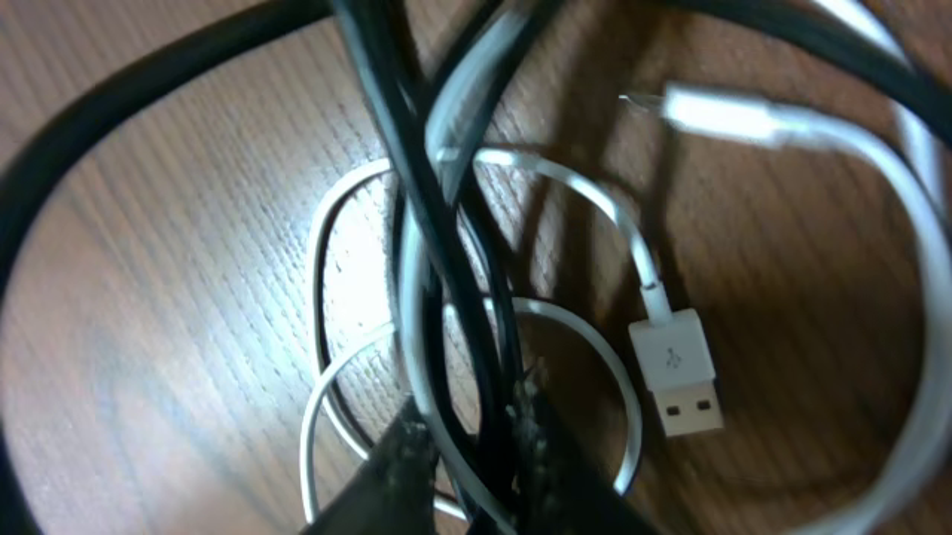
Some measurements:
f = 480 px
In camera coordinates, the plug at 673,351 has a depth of 4 inches.
